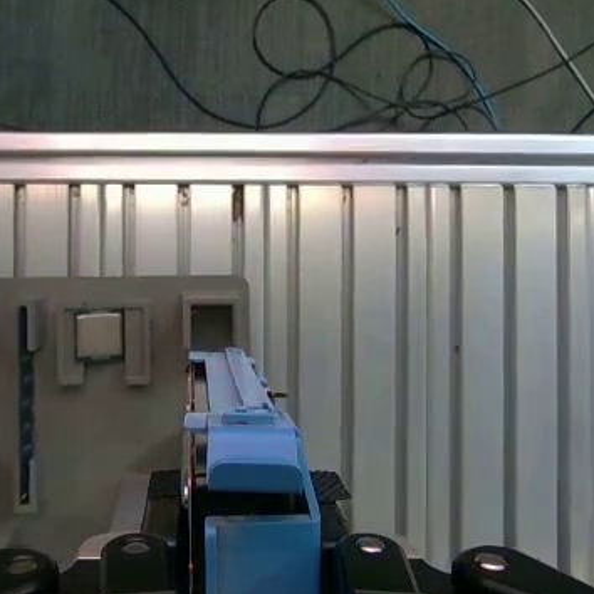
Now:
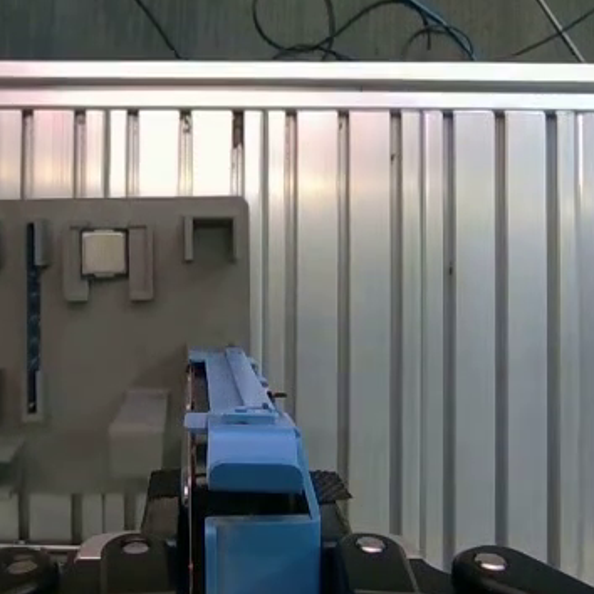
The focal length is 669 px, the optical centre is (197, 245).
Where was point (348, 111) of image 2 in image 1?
[351, 185]
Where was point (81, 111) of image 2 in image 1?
[75, 185]
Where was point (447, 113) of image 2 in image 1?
[454, 186]
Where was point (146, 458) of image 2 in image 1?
hidden
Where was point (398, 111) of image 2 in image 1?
[404, 184]
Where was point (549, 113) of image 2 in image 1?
[560, 185]
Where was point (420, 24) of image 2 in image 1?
[422, 49]
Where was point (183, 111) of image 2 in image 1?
[181, 185]
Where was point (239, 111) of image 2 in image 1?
[239, 185]
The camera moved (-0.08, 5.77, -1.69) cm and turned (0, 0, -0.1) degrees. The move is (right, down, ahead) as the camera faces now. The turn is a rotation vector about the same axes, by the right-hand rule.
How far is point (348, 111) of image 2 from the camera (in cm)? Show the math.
In image 1: (351, 185)
Lens distortion: small
With the camera's turn undone = (351, 185) rotated by (0, 0, 0.1) degrees = (351, 185)
Disparity in y = 185 - 111 = 74 px
Pixels from centre = 185 - 245 = -60 px
Depth = (focal length * move down - pixels from centre * move ahead) / disparity = (669 * 5.77 - (-60) * (-1.69)) / 74 = (3860.13 - 101.4) / 74 = 3758.73 / 74 = 50.8 cm
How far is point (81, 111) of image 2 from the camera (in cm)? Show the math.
In image 1: (75, 185)
Lens distortion: small
With the camera's turn undone = (75, 185) rotated by (0, 0, 0.1) degrees = (75, 185)
Disparity in y = 185 - 111 = 74 px
Pixels from centre = 185 - 245 = -60 px
Depth = (focal length * move down - pixels from centre * move ahead) / disparity = (669 * 5.77 - (-60) * (-1.69)) / 74 = (3860.13 - 101.4) / 74 = 3758.73 / 74 = 50.8 cm
